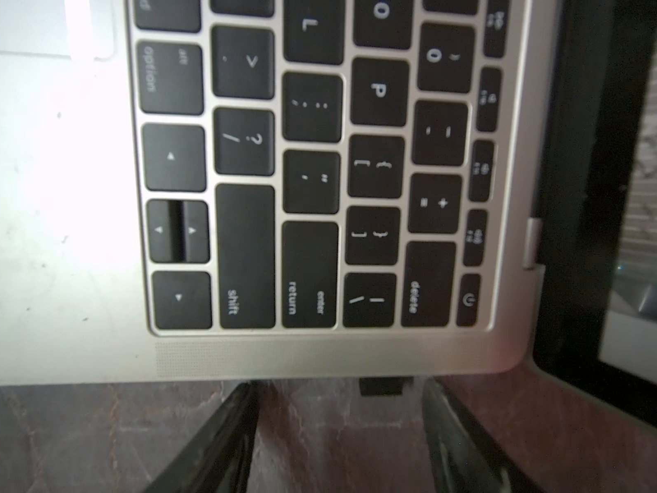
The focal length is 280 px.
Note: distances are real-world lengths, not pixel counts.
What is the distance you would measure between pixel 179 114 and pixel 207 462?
0.079 meters

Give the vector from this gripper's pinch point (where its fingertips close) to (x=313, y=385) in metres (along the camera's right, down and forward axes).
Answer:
(-0.009, -0.002, 0.006)

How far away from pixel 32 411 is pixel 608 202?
186 millimetres

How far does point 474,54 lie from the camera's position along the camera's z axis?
0.075 m

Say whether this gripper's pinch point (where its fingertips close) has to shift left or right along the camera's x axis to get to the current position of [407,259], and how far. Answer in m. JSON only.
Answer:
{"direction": "right", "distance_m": 0.020}

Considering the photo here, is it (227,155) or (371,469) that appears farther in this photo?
(371,469)

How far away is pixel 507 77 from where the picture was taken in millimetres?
77

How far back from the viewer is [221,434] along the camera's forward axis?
0.234 feet

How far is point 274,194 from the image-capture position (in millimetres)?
80

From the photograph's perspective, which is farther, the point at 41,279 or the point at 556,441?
the point at 556,441

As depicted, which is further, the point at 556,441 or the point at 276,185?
the point at 556,441

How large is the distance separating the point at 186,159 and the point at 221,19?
3.4 cm

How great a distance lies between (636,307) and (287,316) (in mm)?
95

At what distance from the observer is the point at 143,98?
0.239 ft

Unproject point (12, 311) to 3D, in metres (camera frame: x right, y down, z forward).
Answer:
(-0.092, 0.018, 0.084)

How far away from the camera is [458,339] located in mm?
92

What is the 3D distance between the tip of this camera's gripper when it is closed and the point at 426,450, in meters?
0.047

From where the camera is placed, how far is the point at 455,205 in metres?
0.083

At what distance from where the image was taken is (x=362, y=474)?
110 millimetres

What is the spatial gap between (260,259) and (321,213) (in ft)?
0.074

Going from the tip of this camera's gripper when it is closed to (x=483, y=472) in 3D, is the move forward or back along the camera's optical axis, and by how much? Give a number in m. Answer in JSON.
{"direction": "back", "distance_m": 0.038}

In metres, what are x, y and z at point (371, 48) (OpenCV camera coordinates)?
(0.012, -0.050, 0.073)

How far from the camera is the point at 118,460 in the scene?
102 millimetres

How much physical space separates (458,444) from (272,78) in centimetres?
9.9

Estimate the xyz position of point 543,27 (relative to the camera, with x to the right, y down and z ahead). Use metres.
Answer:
(0.060, -0.057, 0.074)
